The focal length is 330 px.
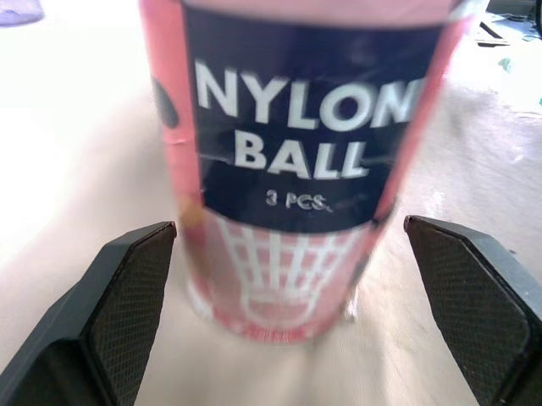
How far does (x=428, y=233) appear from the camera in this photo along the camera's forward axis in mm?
88

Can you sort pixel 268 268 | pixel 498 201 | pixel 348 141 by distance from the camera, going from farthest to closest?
1. pixel 498 201
2. pixel 268 268
3. pixel 348 141

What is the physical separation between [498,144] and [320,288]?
0.193 meters

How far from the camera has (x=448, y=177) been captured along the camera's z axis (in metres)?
0.186

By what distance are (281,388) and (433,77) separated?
93 millimetres

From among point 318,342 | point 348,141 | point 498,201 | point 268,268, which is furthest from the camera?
point 498,201

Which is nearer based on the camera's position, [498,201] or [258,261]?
[258,261]

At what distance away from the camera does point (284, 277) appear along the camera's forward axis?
8.4 centimetres

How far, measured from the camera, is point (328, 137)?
6.0cm

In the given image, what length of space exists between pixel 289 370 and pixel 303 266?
4.4 cm

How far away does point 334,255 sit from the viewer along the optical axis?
0.081 m

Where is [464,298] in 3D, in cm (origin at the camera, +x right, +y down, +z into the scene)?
(4.2, 2.1, 7.2)

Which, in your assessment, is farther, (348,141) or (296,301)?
(296,301)

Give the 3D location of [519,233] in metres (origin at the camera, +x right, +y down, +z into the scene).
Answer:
(0.115, 0.014, 0.153)

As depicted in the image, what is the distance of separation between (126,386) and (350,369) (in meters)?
0.069

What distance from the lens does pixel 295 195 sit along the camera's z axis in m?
0.067

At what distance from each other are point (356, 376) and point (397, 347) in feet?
0.061

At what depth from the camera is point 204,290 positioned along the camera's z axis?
106mm

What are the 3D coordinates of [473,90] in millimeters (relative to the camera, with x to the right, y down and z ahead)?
(173, -96, 282)

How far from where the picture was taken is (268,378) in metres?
0.102

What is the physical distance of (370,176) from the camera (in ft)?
0.222

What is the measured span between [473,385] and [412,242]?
39 mm
